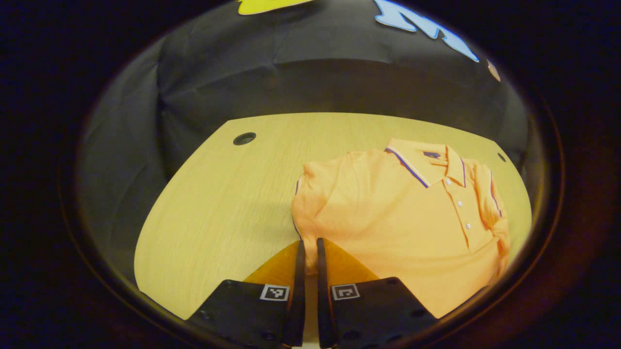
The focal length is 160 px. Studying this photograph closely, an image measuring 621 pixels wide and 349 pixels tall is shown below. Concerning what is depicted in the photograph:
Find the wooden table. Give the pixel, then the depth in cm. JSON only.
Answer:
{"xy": [218, 193], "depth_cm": 21.3}

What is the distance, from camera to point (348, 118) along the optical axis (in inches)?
14.86

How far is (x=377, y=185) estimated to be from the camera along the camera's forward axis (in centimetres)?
19.5

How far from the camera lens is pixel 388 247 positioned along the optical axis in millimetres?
139

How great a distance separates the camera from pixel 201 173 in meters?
0.251

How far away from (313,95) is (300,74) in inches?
3.12

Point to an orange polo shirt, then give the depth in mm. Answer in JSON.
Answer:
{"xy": [398, 218], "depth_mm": 161}

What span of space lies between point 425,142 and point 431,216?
236 millimetres

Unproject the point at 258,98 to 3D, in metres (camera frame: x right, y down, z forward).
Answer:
(-0.171, -0.278, 0.382)

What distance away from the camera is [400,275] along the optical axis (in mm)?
114

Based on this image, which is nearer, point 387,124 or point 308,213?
point 308,213

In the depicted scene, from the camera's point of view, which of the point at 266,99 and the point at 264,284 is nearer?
the point at 264,284

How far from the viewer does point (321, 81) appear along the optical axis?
1.093 feet

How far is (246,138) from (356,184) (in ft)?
0.923

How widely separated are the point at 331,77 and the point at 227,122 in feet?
1.183

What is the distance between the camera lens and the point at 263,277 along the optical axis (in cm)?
7.5

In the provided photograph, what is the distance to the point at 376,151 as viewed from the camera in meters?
0.242

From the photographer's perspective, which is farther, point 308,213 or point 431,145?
point 431,145

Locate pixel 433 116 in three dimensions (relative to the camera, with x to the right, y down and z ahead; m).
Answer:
(0.379, -0.231, 0.345)
